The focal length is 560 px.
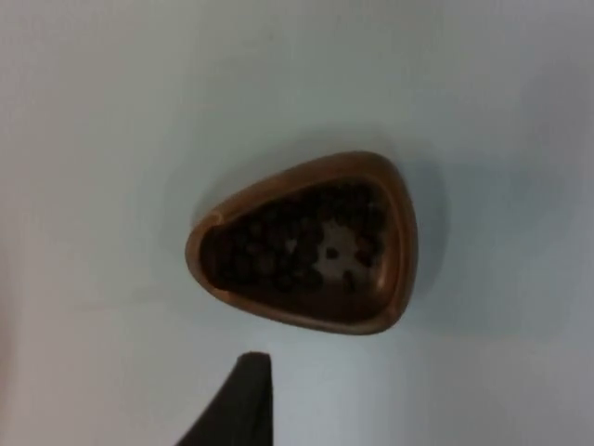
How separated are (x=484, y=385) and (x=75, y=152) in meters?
0.21

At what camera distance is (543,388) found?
258mm

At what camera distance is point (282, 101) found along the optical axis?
24.5 cm

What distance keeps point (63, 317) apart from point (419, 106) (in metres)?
0.18

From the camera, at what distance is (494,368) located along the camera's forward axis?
0.26 m

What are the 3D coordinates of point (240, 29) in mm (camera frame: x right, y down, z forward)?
(-23, -89, 242)

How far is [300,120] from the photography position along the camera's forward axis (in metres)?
0.24

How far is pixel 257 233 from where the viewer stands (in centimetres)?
24.3

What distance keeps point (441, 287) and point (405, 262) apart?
3.2 centimetres

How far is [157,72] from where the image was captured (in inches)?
9.61

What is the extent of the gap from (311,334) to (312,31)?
0.13 metres

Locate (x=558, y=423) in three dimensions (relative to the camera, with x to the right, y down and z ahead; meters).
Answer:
(0.120, 0.084, 0.261)

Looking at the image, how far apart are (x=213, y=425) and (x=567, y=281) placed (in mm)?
211

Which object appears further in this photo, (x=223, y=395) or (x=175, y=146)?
(x=175, y=146)

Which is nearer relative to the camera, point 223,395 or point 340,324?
point 223,395

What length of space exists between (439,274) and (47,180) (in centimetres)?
17.7

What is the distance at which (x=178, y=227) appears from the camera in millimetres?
251

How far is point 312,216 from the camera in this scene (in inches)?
9.66

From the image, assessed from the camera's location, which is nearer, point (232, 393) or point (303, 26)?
point (232, 393)

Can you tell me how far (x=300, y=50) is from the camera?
242mm

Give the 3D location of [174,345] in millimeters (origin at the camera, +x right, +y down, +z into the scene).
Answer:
(-55, 48, 258)
